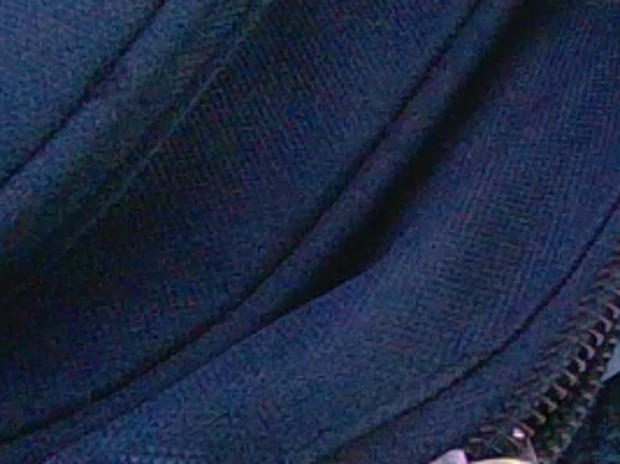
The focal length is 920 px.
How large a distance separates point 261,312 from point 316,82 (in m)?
0.032

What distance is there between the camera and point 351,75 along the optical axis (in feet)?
0.420

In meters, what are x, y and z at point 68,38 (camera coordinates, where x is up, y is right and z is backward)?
(0.024, -0.029, -0.119)

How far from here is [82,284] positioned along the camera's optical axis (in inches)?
5.07

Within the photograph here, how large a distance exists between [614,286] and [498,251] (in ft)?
0.047

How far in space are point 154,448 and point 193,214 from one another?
0.035 metres

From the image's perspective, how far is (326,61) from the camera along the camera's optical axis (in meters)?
0.128

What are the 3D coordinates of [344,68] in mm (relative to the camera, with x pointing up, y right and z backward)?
(23, 5, -128)

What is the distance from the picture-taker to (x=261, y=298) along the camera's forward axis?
0.125m

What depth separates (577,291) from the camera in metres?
0.100

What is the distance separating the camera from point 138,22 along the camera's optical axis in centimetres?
11.8

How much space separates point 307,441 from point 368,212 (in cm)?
3.5

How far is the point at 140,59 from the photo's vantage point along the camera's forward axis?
0.389 ft

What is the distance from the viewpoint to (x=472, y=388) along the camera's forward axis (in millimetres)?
99

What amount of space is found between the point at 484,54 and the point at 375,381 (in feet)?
0.166

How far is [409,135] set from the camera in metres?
0.124

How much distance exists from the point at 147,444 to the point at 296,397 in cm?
1.7

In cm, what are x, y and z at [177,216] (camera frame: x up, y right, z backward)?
(0.2, -1.7, -12.9)

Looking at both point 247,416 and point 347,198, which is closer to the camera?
point 247,416

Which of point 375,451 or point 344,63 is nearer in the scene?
point 375,451

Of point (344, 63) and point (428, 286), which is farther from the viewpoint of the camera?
point (344, 63)
